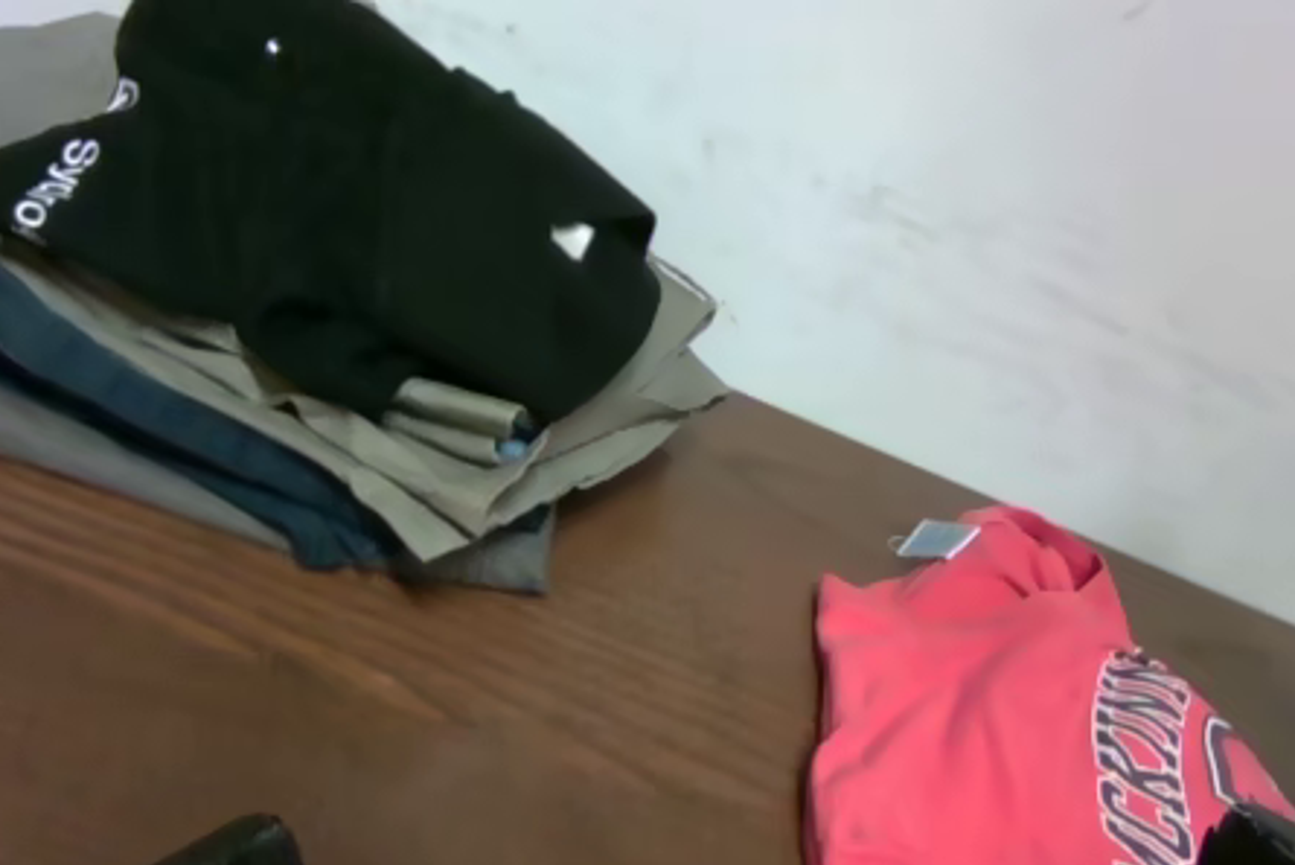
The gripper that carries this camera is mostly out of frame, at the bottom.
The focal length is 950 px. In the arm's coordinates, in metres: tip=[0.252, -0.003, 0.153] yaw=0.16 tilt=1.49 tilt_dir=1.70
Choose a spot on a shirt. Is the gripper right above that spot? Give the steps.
Shirt: pixel (982, 773)
Going straight down, the gripper lands: below the picture
Offset right in the picture ≈ 0.171 m
Offset up in the picture ≈ 0.211 m
Picture right, in the arm's axes = (cos(yaw), sin(yaw)) = (cos(0.16), sin(0.16)) = (0.987, 0.159)
Picture up, in the arm's axes = (-sin(yaw), cos(yaw)) = (-0.159, 0.987)
Move = offset right × picture right + offset up × picture up = 0.171 × (0.987, 0.159) + 0.211 × (-0.159, 0.987) = (0.135, 0.235) m
New position = tip + move = (0.252, -0.003) + (0.135, 0.235) = (0.387, 0.232) m
Length of the move = √(0.135² + 0.235²) = 0.271 m
Lined up (within 0.02 m)? 0.271 ≥ 0.02, so no
